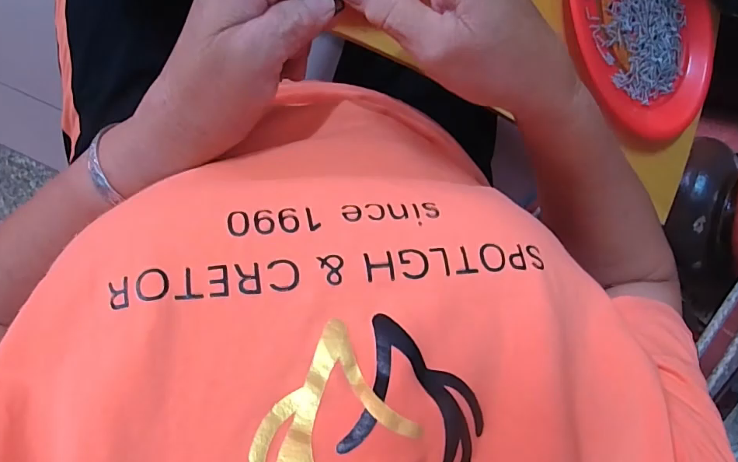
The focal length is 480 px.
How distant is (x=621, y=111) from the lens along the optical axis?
0.39m

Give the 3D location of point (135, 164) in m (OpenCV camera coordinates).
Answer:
(-0.106, -0.033, 0.200)

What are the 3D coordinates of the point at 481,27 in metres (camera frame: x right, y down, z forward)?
(0.050, -0.086, 0.185)

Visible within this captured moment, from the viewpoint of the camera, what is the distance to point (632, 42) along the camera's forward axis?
38.7cm

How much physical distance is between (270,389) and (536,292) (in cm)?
11.1

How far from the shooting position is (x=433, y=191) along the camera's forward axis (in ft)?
0.67

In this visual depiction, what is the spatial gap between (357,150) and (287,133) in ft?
0.12

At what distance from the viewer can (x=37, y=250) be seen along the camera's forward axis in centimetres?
20.6

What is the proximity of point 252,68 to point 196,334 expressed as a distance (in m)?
0.11

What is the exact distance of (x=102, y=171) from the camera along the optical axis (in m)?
0.20

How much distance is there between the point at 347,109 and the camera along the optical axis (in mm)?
269

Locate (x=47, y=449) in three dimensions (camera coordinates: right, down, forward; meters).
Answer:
(-0.097, 0.066, 0.110)

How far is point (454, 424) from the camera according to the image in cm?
14.4

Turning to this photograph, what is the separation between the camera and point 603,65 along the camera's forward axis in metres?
0.38

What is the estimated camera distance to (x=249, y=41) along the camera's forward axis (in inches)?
7.01

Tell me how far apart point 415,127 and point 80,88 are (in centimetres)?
27.4
